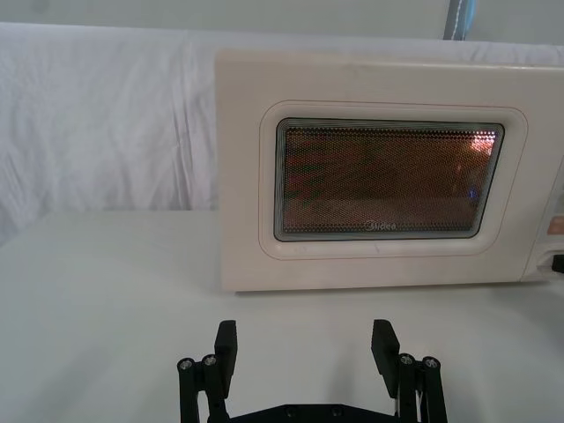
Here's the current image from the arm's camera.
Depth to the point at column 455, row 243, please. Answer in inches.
Approximately 15.3 inches
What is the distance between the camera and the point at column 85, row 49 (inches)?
Approximately 23.1 inches
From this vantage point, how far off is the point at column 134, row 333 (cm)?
Approximately 34.0 centimetres
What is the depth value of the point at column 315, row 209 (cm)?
Approximately 35.4 centimetres
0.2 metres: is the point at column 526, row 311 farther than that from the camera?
Yep
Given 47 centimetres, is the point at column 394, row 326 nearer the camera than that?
Yep
